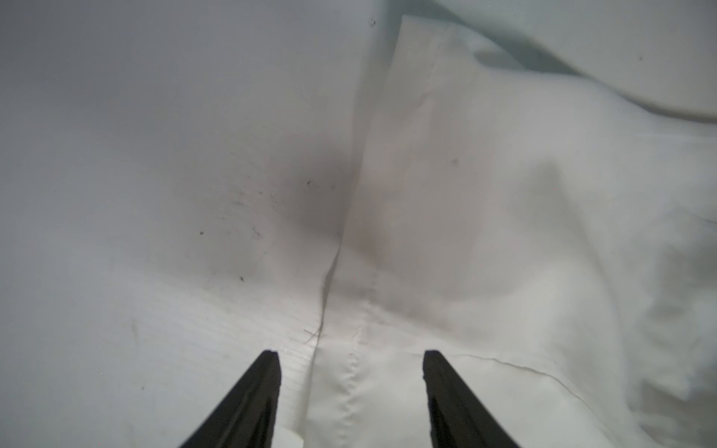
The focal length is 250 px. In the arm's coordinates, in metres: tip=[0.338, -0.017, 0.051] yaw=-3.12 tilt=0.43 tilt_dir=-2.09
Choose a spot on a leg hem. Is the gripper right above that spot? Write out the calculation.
Leg hem: pixel (485, 232)
Where the gripper would land: (338, 314)
Offset right in the image: about 0.079 m
Offset up in the image: about 0.039 m
Image right, in the arm's axes = (cos(yaw), sin(yaw)) = (cos(-3.12), sin(-3.12)) = (-1.000, -0.022)
Image up, in the arm's axes = (-sin(yaw), cos(yaw)) = (0.022, -1.000)
Move = offset right * image right + offset up * image up = 0.079 * (-1.000, -0.022) + 0.039 * (0.022, -1.000) = (-0.078, -0.041) m
Target = tip + move = (0.338, -0.017) + (-0.078, -0.041) = (0.260, -0.058) m
Distance to move = sqrt((-0.078)^2 + (-0.041)^2) = 0.088 m
Lined up (within 0.02 m)? 0.088 >= 0.02, so no
